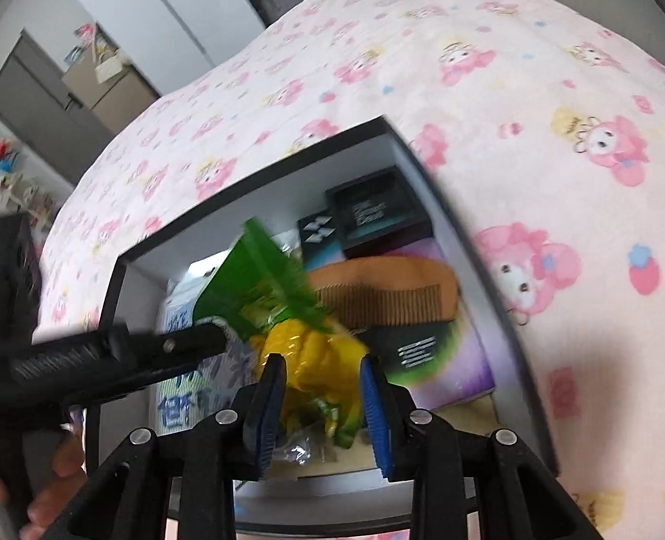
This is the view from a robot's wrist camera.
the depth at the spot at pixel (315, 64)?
approx. 0.468 m

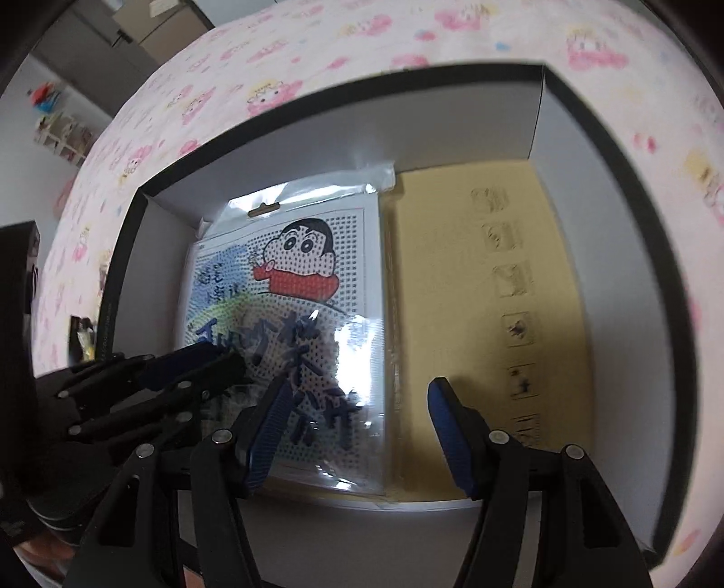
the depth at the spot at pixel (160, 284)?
approx. 0.181 m

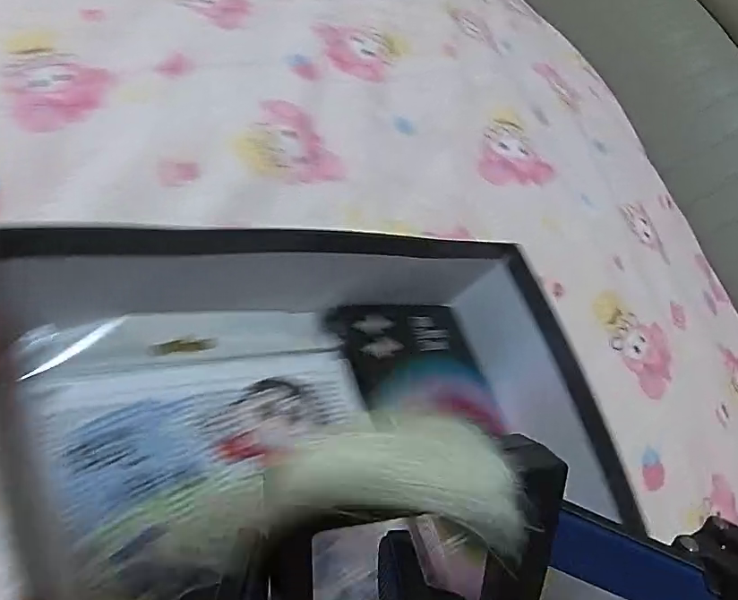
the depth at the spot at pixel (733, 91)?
approx. 0.631 m

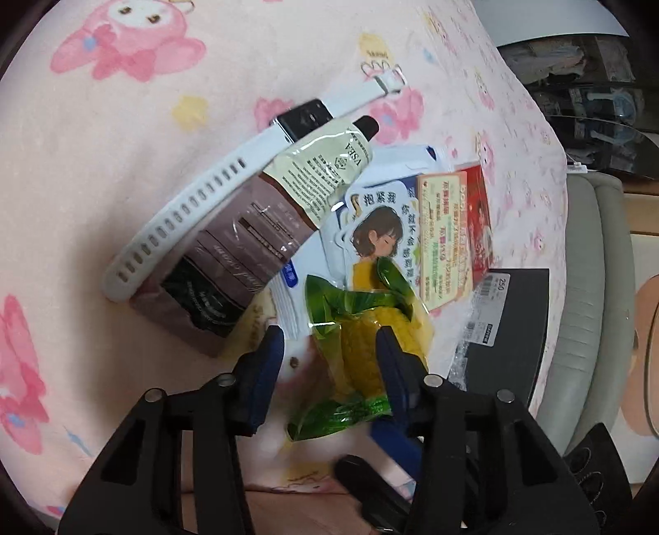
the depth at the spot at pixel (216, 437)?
approx. 0.050 m

